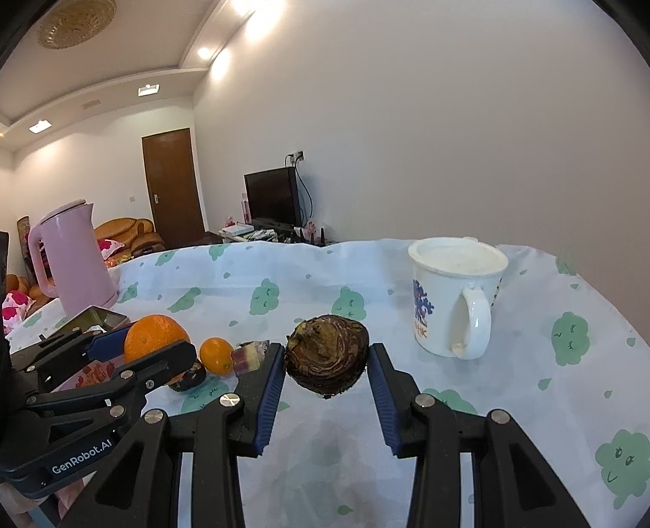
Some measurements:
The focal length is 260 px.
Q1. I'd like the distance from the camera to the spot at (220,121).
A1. 2735 millimetres

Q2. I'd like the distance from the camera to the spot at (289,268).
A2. 379 millimetres

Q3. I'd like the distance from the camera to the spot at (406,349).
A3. 244 millimetres

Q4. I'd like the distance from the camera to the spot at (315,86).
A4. 1465 millimetres

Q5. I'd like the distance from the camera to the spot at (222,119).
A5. 2674 millimetres

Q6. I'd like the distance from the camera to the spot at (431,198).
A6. 1150 millimetres

